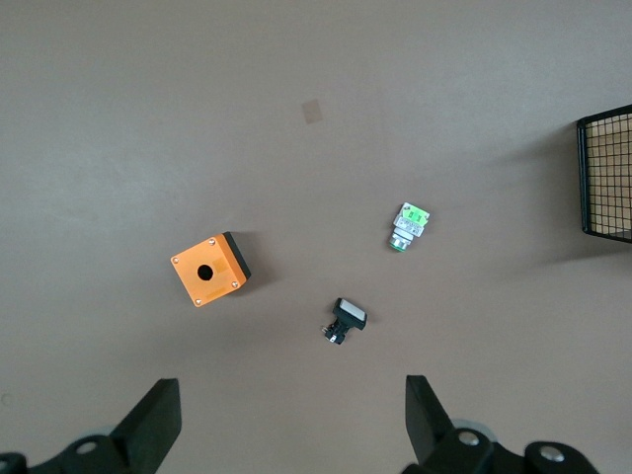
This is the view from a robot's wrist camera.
* **the orange box located at (209, 269) offset left or right of the fingertips:** 13.9 centimetres to the left.
* **forward TCP travel left to the orange box located at (209, 269):** 35.8 centimetres.
